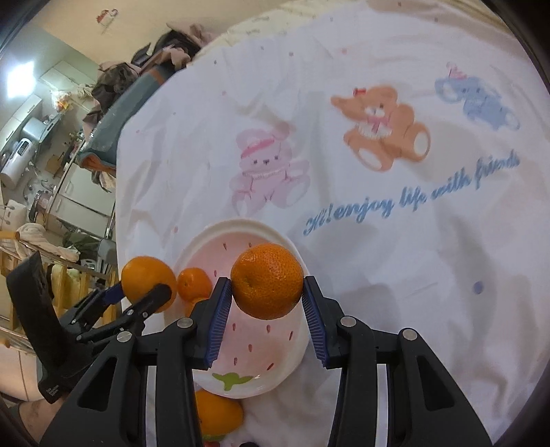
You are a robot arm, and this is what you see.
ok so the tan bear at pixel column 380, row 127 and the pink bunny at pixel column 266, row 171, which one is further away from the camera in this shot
That's the pink bunny.
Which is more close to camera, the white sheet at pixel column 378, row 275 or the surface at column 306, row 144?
The white sheet at pixel column 378, row 275, it seems.
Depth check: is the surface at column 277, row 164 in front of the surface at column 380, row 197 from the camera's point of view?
no
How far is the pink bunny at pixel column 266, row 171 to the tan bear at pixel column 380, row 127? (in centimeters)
About 15.3 cm, straight-line.
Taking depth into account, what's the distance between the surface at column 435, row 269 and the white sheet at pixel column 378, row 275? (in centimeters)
5.3 cm
